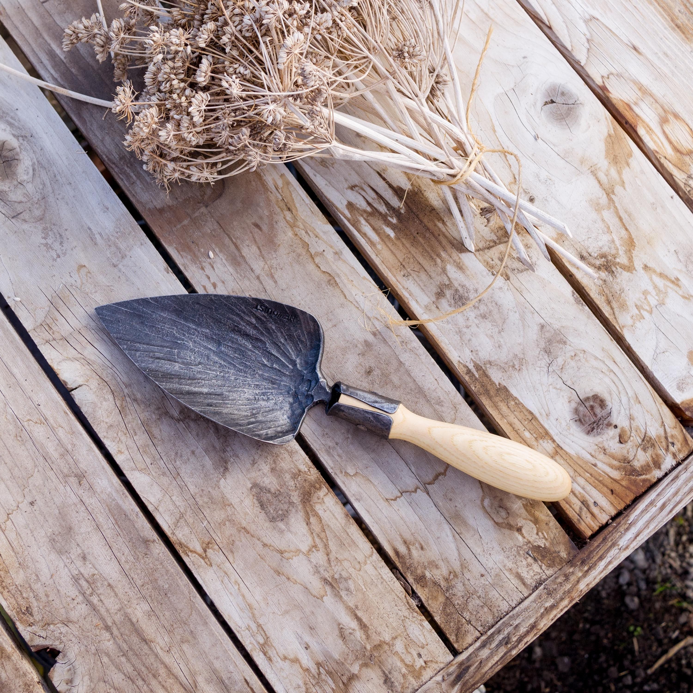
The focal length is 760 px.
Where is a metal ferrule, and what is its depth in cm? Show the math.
Location: (363, 414)
Opposite edges: (330, 396), (391, 419)
Span in pixels = √((391 − 330)² + (419 − 396)²) = 65 px
True span ≈ 3.9 cm
Distance = focal length × true span ÷ span in pixels = 760 × 3.9 ÷ 65 = 45.6 cm
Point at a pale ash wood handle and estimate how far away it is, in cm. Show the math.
Location: (481, 454)
Opposite edges: (339, 398), (568, 490)
Span in pixels = √((568 − 339)² + (490 − 398)²) = 247 px
True span ≈ 14.6 cm
Distance = focal length × true span ÷ span in pixels = 760 × 14.6 ÷ 247 = 44.9 cm
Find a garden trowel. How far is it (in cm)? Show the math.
Location: (287, 380)
Opposite edges: (100, 308), (567, 488)
Span in pixels = √((567 − 100)² + (488 − 308)²) = 500 px
True span ≈ 30.6 cm
Distance = focal length × true span ÷ span in pixels = 760 × 30.6 ÷ 500 = 46.5 cm
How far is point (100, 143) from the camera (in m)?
0.485
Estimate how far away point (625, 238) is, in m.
0.493
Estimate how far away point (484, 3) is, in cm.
50.1
